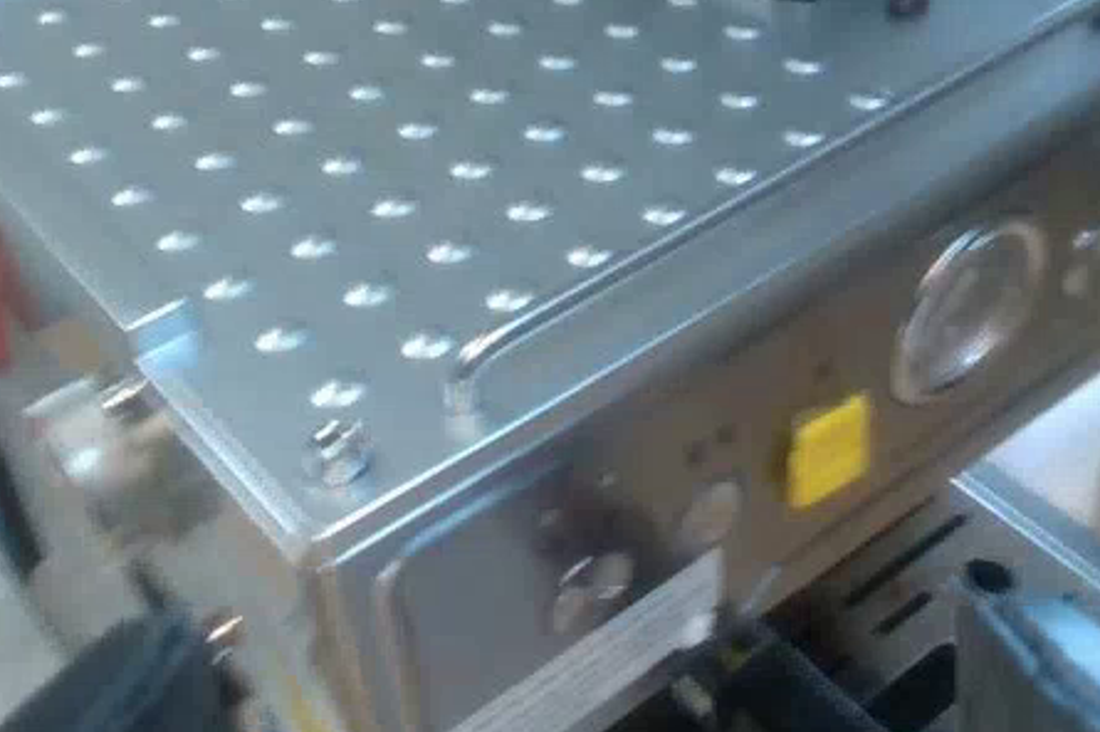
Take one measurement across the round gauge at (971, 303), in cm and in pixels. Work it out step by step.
Actual size ~ 4.4 cm
Opposite edges: (912, 401), (1023, 220)
Size in the image = sqrt((1023 - 912)**2 + (401 - 220)**2) = 212 px
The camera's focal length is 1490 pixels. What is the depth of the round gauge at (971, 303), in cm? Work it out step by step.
Depth = focal length * actual size / size in the image = 1490 * 4.4 / 212 = 30.9 cm
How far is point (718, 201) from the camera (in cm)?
27.2
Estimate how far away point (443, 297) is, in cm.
26.1
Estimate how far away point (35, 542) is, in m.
0.55
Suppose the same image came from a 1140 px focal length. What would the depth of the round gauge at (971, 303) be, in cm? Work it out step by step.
Depth = focal length * actual size / size in the image = 1140 * 4.4 / 212 = 23.7 cm
